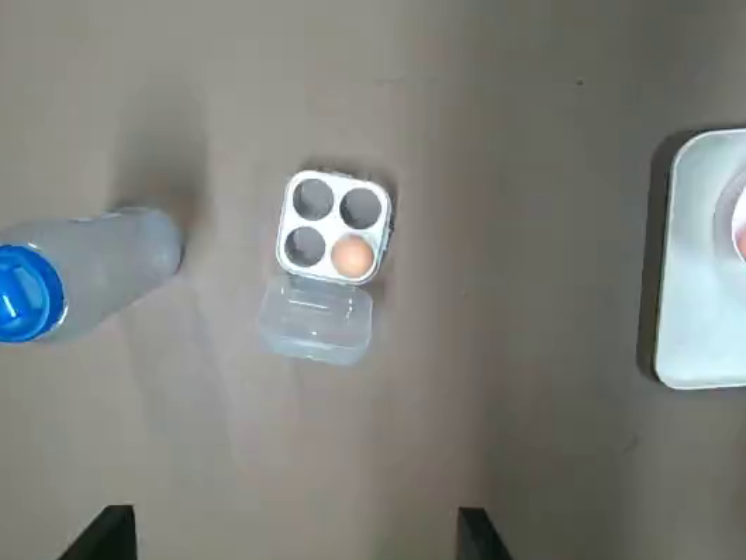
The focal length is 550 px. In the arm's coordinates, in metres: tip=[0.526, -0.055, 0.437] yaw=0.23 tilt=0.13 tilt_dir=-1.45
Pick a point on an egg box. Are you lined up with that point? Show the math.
Egg box: at (334, 230)
Spot straight below the gripper: (333, 283)
Error right in the image ≈ 0.001 m
Error up in the image ≈ 0.054 m
Image right, in the arm's axes = (cos(yaw), sin(yaw)) = (cos(0.23), sin(0.23)) = (0.974, 0.228)
Image up, in the arm's axes = (-sin(yaw), cos(yaw)) = (-0.228, 0.974)
Move = error right × image right + error up × image up = 0.001 × (0.974, 0.228) + 0.054 × (-0.228, 0.974) = (-0.011, 0.053) m
Goal = tip + move = (0.526, -0.055) + (-0.011, 0.053) = (0.515, -0.002) m
Distance to move = √((-0.011)² + 0.053²) = 0.054 m
Lined up (within 0.02 m)? 0.054 ≥ 0.02, so no
